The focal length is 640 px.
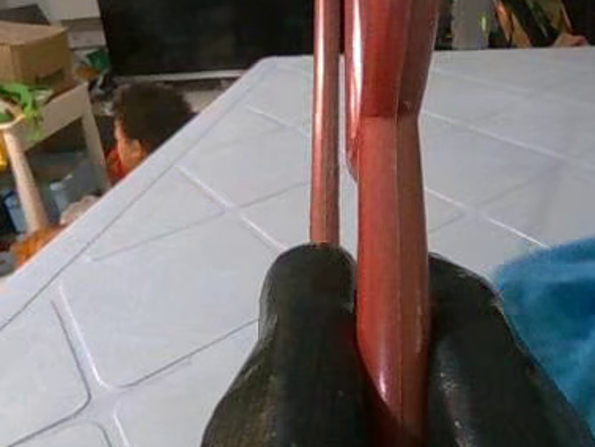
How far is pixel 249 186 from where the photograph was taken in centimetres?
44.1

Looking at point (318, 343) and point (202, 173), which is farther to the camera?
point (202, 173)

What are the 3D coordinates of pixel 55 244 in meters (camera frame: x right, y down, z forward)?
(-0.138, 0.012, 0.377)

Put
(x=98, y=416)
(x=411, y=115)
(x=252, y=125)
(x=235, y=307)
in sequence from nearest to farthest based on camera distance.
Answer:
(x=411, y=115) → (x=98, y=416) → (x=235, y=307) → (x=252, y=125)

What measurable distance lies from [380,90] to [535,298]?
178mm

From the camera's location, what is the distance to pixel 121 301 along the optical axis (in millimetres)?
314

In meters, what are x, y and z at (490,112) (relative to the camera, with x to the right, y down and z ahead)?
(0.169, -0.097, 0.553)

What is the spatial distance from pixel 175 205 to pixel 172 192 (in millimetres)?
23

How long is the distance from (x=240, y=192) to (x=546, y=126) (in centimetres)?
25.7

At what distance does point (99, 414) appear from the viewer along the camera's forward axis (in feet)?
0.793

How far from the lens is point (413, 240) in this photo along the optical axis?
0.241 feet

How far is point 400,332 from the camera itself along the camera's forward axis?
6.7 cm

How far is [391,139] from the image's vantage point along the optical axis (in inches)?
3.19

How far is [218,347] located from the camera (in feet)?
0.899

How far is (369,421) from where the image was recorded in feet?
0.208

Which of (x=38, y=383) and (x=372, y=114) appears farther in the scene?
(x=38, y=383)

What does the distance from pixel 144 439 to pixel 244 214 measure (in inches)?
7.43

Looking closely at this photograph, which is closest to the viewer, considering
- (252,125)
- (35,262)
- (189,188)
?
(35,262)

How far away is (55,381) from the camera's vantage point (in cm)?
26.1

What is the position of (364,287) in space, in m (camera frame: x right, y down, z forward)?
(0.008, 0.007, 0.072)

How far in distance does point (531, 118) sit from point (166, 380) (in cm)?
40.0

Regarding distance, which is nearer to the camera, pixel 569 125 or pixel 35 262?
pixel 35 262

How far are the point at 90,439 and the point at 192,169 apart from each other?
0.275 meters
